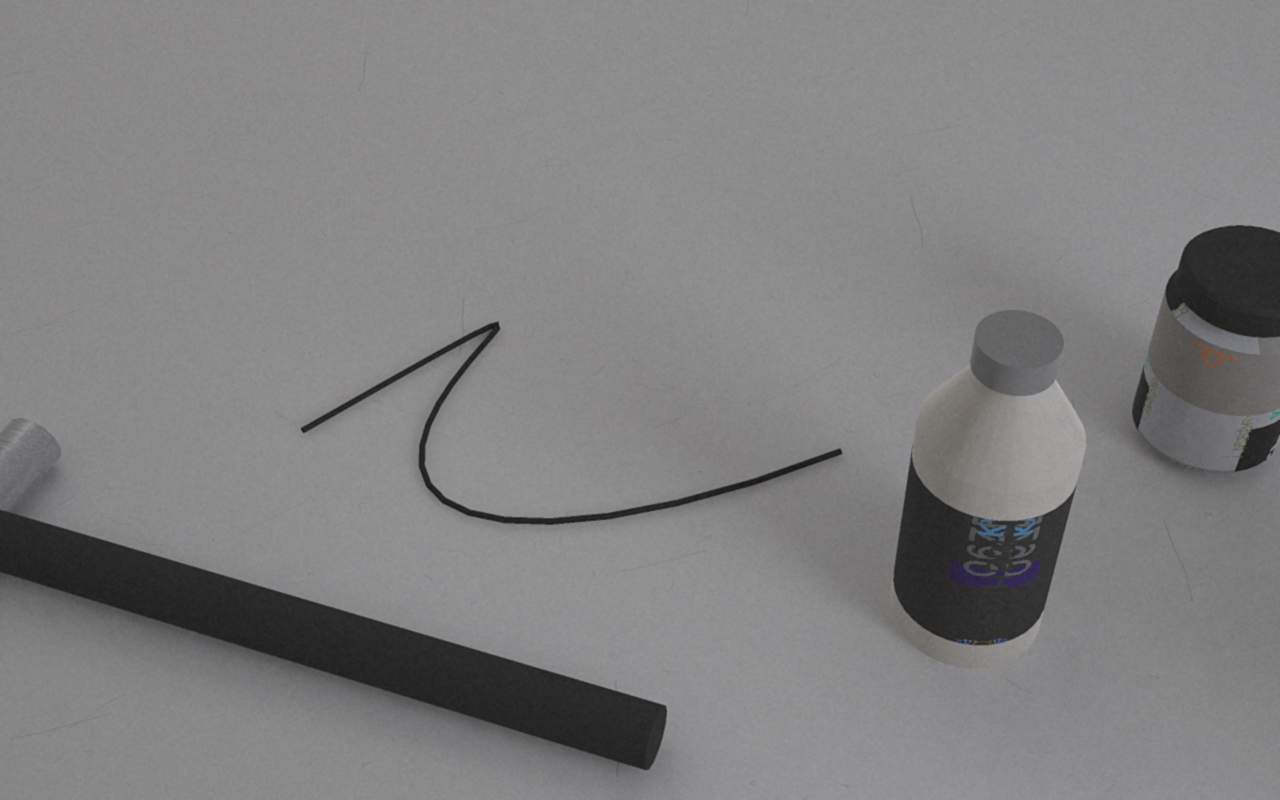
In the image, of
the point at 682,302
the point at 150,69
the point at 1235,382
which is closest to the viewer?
the point at 1235,382

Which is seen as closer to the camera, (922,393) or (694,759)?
(694,759)

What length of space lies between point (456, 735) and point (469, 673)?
28 mm

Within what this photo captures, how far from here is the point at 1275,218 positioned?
0.810m

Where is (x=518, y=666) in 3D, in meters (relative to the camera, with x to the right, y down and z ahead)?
(-0.046, 0.101, 0.584)

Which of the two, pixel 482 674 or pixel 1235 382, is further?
pixel 1235 382

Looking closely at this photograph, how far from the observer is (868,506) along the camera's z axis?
67.0 centimetres

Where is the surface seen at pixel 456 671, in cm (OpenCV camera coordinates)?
(-6.9, 10.3, 58.2)

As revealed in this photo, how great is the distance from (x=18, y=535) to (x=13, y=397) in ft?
0.392

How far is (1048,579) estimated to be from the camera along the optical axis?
588mm

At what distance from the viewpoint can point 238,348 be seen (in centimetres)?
75.3

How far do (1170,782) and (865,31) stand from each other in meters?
0.535

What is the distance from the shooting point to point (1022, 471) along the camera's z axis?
1.755ft

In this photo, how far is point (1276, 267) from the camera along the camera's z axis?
2.073ft

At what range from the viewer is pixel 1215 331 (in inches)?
24.76

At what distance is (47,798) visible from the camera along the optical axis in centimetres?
57.4

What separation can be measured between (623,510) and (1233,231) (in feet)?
0.932

